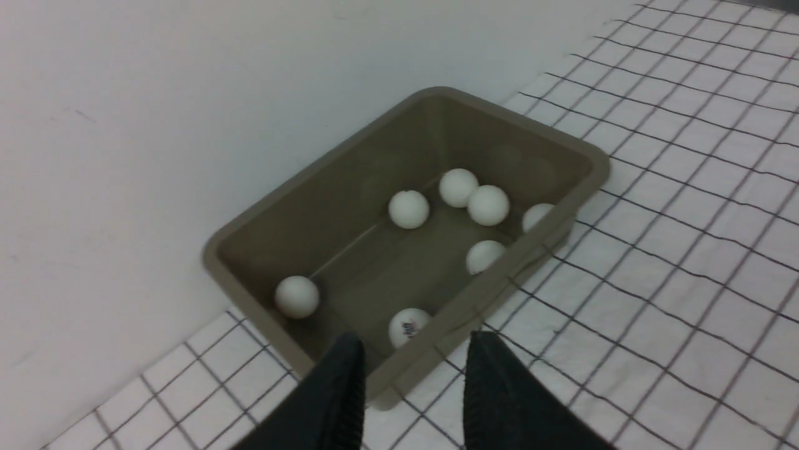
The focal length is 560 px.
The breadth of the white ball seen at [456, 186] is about 3.5 centimeters.
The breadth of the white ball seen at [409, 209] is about 4.1 centimeters.
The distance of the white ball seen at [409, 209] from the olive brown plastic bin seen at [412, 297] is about 9.0 centimeters.
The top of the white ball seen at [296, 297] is 4.8 centimeters above the floor.
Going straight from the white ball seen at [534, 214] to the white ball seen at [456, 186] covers 9.2 centimeters.
